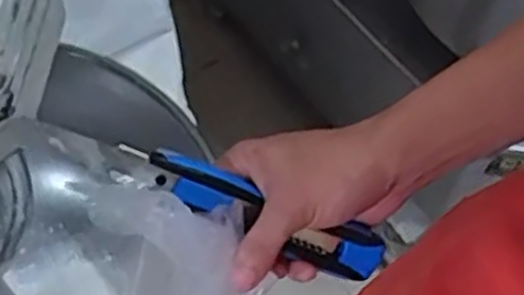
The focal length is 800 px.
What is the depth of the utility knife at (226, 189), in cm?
45.6
